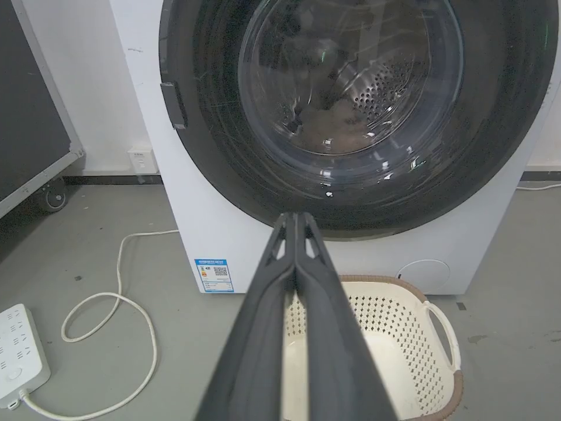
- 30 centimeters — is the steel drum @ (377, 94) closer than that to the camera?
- no
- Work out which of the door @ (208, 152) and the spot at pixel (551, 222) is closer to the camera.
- the door @ (208, 152)
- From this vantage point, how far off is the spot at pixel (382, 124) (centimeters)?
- 45.1 centimeters
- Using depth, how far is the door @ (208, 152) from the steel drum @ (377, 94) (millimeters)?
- 276 millimeters
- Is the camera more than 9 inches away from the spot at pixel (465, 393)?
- yes
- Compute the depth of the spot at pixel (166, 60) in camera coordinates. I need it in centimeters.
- 36.9 centimeters
